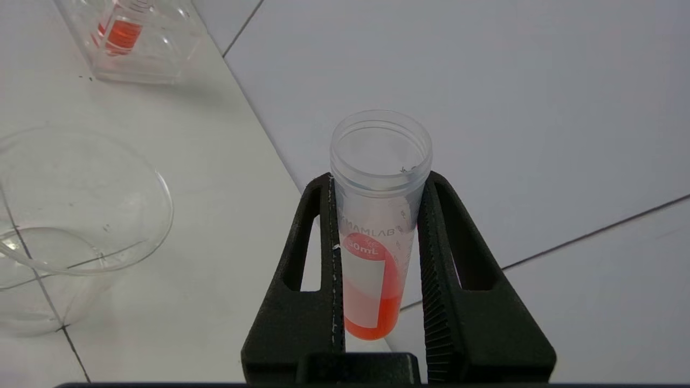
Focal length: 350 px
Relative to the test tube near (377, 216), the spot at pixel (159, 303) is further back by 0.150 m.
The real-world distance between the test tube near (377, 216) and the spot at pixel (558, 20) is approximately 0.268 m.
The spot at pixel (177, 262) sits 0.287 m from the camera.
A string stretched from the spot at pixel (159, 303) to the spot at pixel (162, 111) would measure 0.198 m.
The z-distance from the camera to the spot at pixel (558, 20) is 0.274 m.
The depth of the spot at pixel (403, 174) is 0.104 m.
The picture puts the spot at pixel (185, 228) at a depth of 0.308 m.
